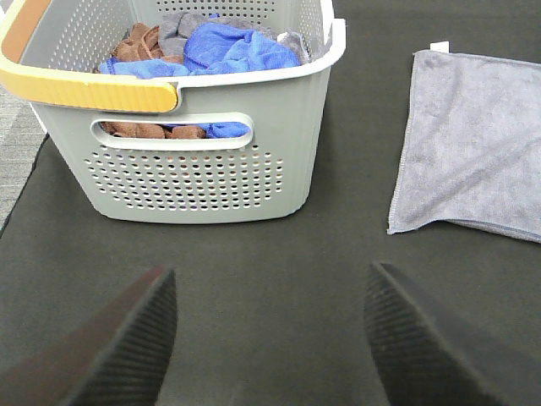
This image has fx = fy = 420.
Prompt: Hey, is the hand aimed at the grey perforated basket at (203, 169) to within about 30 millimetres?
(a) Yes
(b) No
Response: b

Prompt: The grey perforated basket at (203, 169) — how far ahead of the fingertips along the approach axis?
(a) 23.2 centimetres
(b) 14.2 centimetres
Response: a

